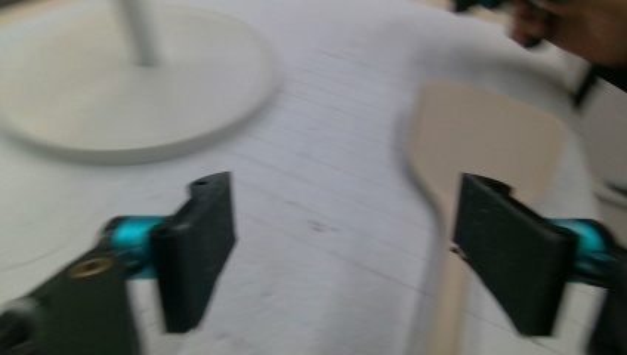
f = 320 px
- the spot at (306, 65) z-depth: 0.294 meters
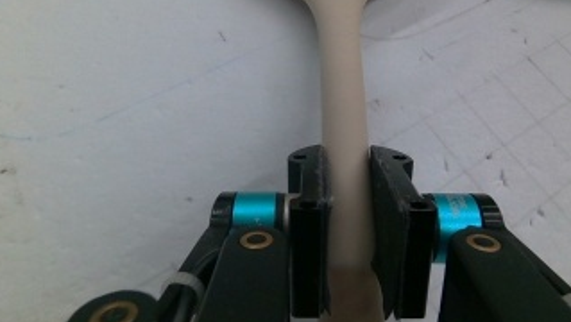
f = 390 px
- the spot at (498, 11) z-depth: 0.165 meters
